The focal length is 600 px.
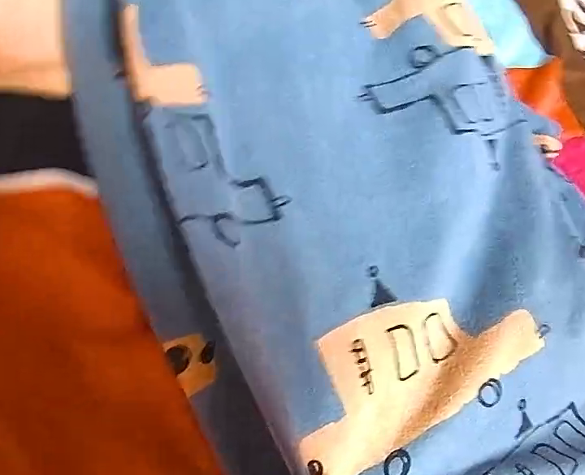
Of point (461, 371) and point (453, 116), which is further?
point (453, 116)

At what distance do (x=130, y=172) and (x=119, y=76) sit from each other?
3.4cm

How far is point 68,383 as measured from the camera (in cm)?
13.9

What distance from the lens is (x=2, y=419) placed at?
0.124 m

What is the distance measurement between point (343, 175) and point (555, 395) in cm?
10.5

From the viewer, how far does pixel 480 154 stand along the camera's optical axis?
0.707 ft

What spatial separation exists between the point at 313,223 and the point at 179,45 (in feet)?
0.241

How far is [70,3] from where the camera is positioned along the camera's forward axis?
19.0cm

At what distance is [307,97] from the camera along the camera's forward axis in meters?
0.205

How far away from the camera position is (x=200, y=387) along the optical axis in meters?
0.152

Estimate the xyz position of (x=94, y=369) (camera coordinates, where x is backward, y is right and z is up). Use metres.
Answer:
(-0.144, -0.050, -0.032)

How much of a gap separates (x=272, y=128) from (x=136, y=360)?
0.086m

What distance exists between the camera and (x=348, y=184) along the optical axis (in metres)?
0.196

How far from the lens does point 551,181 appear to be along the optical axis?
0.232m

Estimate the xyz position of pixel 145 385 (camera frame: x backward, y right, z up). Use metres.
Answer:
(-0.149, -0.038, -0.037)

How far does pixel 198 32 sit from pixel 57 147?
0.062 meters

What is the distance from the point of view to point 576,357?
0.201 m

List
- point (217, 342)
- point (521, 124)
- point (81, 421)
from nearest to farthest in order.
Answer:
point (81, 421) < point (217, 342) < point (521, 124)

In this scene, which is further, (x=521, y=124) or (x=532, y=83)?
(x=532, y=83)

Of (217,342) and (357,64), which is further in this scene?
(357,64)

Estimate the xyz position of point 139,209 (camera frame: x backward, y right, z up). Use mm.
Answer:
(-168, -43, 9)

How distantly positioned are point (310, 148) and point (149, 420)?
99 millimetres

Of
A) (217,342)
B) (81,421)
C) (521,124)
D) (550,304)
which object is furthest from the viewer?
(521,124)
